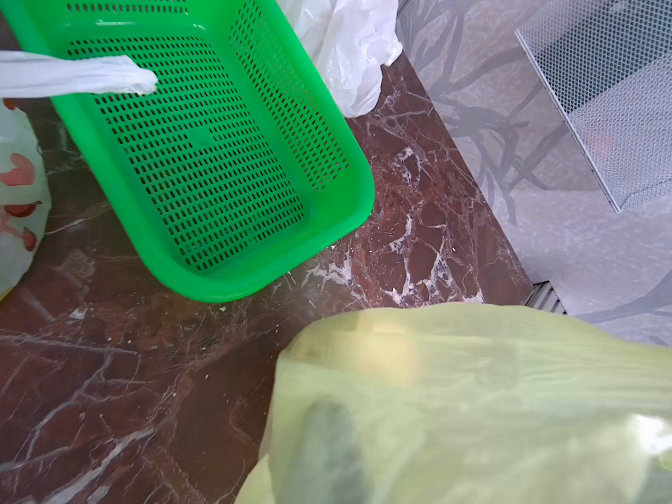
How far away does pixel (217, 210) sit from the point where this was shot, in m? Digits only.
0.359
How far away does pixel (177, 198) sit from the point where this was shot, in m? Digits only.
0.339
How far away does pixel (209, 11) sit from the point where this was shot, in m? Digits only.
0.409
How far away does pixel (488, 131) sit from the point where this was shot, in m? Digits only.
0.737
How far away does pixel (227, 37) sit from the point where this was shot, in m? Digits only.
0.425
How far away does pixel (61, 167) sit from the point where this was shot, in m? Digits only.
0.293
